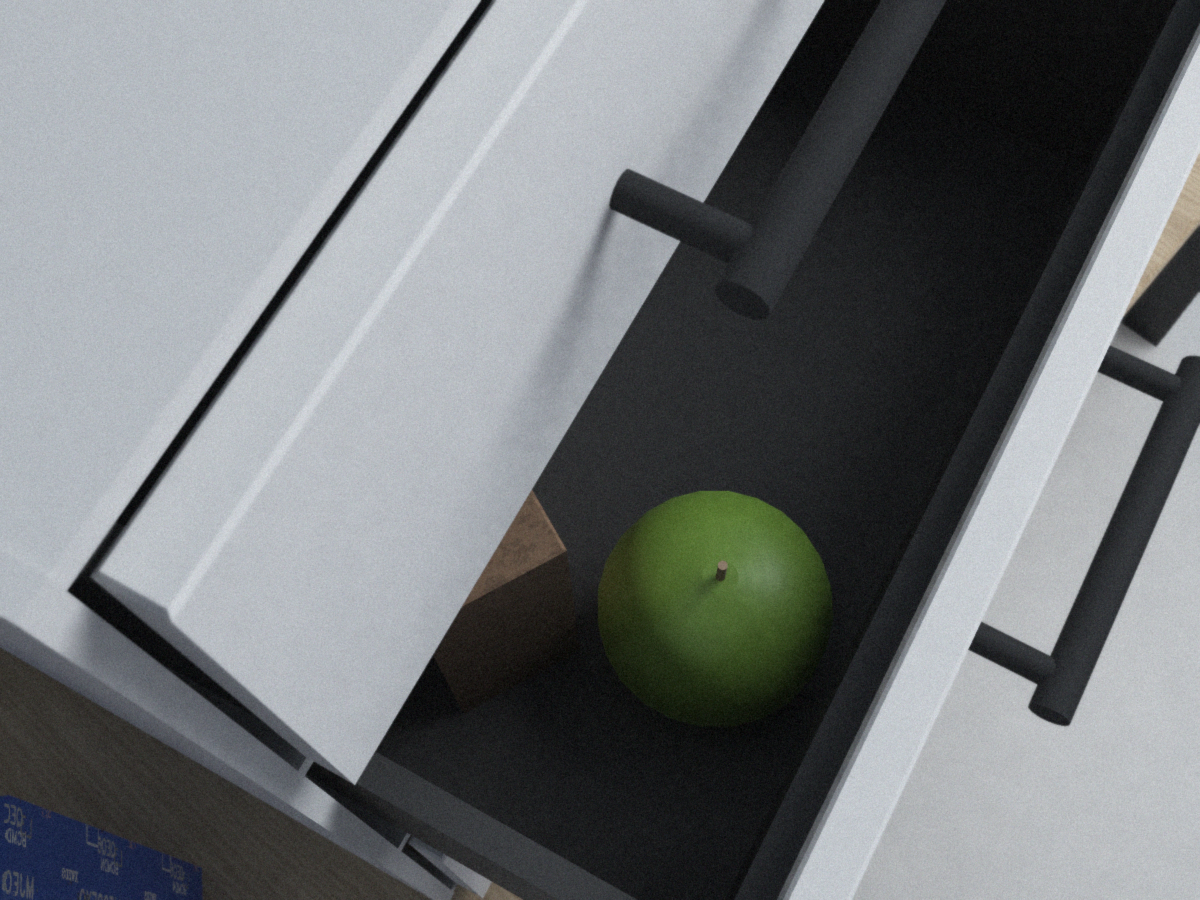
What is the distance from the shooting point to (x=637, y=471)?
45.7 cm

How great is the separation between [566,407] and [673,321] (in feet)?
0.576

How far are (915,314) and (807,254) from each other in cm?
4.1

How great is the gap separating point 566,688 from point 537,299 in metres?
0.205

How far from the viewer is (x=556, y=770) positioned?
16.66 inches

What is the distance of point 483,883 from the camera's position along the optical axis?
0.525 metres

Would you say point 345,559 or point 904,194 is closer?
point 345,559

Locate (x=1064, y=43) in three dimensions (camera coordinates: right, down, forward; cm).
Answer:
(14.4, -12.6, 45.2)

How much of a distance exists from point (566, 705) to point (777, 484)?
0.095 m

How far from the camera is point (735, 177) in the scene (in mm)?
496

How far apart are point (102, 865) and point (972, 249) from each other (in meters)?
0.340

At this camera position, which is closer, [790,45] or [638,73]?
[638,73]

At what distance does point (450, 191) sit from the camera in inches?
7.64

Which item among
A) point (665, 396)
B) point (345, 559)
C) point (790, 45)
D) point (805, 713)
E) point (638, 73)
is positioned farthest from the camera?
point (665, 396)

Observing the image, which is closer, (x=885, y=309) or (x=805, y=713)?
(x=805, y=713)

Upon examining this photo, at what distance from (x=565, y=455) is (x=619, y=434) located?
18mm

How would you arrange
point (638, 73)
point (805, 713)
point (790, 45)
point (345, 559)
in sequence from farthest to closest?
point (805, 713), point (790, 45), point (638, 73), point (345, 559)

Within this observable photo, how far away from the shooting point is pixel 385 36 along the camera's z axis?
193 mm

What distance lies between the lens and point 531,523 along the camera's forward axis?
1.136ft

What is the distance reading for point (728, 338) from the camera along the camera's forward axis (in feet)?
1.554

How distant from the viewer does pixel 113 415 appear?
0.570 feet

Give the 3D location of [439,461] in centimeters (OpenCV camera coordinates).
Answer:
(-2.7, 0.2, 24.2)

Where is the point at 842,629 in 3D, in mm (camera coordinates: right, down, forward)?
(73, 54, 437)
